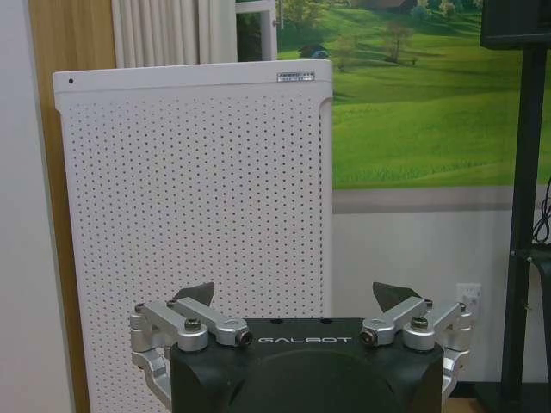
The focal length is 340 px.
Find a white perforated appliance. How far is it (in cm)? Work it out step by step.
Position in the image: (198, 165)
Edges: (73, 243), (330, 230)
Size in the image = sqrt((330 - 73)^2 + (243 - 230)^2) = 257 px
Actual size ≈ 53.5 cm
Distance = focal length * actual size / size in the image = 340 * 53.5 / 257 = 70.8 cm
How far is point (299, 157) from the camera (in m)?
0.649
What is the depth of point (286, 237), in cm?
67.2
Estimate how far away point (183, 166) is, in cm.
66.8
